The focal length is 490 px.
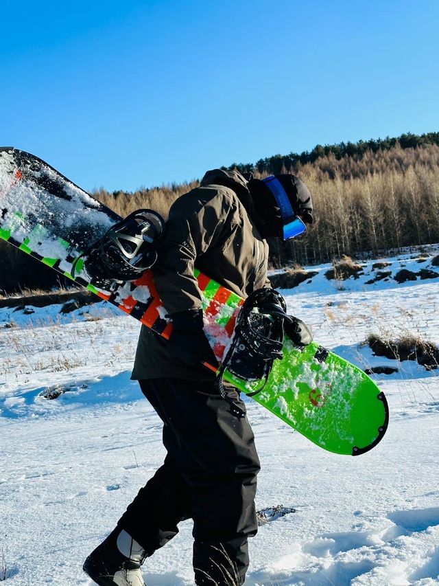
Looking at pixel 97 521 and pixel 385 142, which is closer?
pixel 97 521

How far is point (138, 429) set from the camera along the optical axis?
390 centimetres

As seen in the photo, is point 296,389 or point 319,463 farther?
point 319,463

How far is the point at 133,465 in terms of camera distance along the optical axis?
291cm

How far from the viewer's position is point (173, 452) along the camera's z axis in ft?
5.58

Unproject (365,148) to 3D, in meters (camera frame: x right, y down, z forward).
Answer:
(12.14, -12.06, 41.12)

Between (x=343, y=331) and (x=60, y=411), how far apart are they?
4.24 meters

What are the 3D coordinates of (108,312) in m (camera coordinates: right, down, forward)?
(-2.76, 0.49, 12.23)

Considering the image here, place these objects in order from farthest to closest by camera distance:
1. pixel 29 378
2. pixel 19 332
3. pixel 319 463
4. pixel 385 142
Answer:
pixel 385 142 → pixel 19 332 → pixel 29 378 → pixel 319 463

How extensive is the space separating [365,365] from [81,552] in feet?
12.5

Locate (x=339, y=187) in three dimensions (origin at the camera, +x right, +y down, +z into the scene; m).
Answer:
(6.46, -5.70, 26.64)

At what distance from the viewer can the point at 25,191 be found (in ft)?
7.80

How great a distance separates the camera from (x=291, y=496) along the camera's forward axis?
2.19 meters

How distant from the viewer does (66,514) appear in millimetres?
2240

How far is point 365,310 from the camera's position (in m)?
9.02

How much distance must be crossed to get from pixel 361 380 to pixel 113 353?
544 centimetres

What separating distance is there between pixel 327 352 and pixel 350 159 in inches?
1532

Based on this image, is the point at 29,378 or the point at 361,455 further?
the point at 29,378

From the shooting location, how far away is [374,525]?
178 centimetres

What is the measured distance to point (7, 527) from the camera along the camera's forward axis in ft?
7.06

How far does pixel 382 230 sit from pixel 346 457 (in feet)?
80.1

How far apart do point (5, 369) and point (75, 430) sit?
3.31m

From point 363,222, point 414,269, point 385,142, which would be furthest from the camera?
point 385,142
